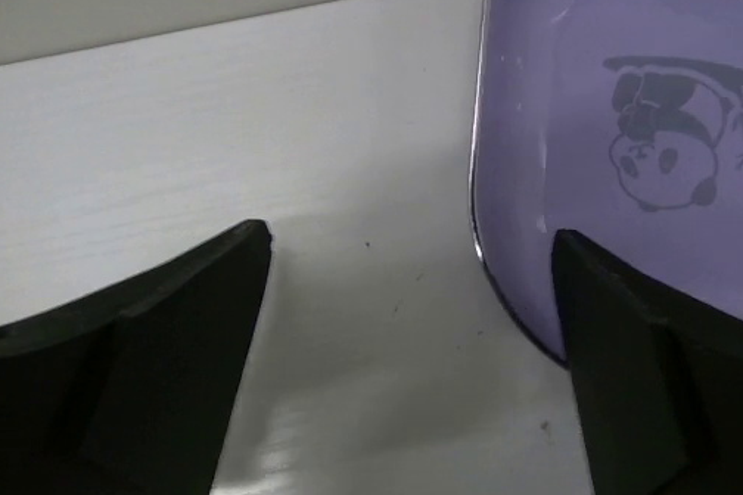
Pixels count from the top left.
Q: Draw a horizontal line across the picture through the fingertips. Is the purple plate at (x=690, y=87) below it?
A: no
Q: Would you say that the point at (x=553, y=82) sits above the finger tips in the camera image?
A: yes
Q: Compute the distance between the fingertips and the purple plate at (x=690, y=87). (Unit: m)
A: 0.105
